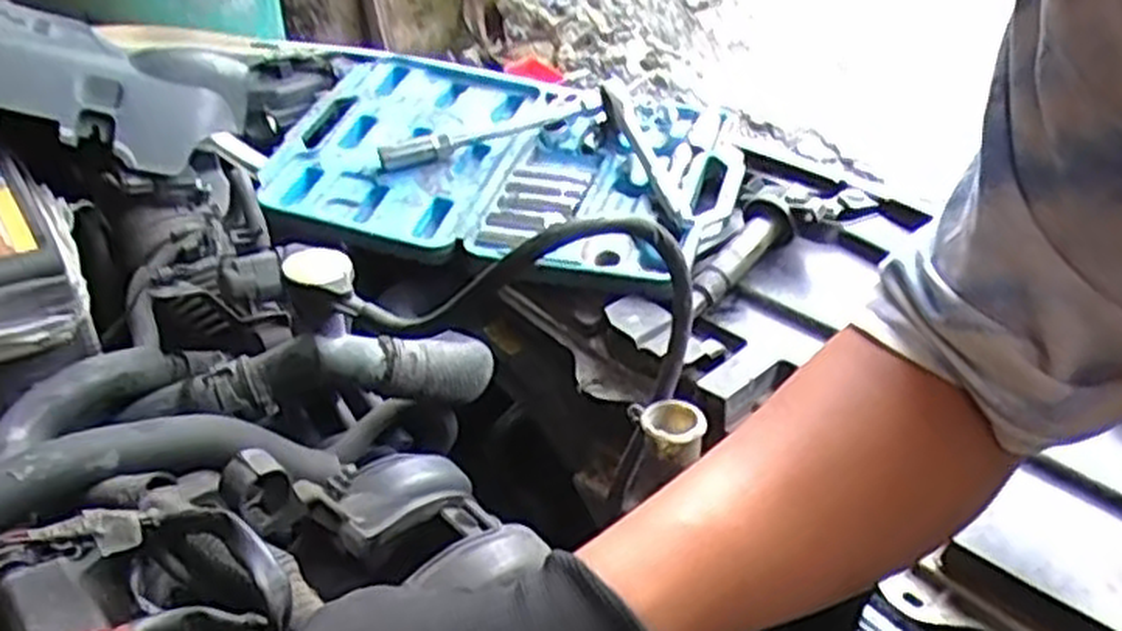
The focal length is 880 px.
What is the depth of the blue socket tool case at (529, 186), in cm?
77.3
